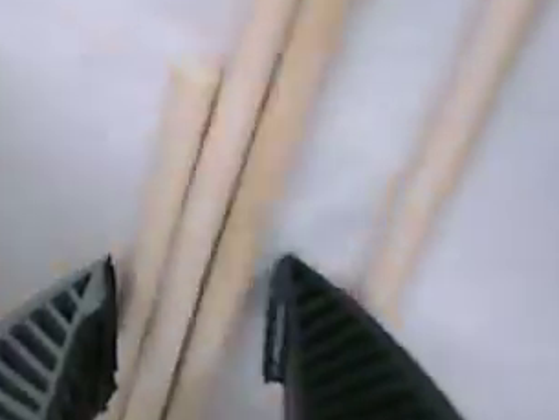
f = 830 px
Give me the depth of the spot at (488, 349).
139 millimeters
So is the spot at (123, 235) further from the camera than 310 millimeters, would you say? Reply YES or NO.
NO
Please verify whether the lens is less than 200 millimeters from the spot at (341, 299). Reply YES or NO.
YES
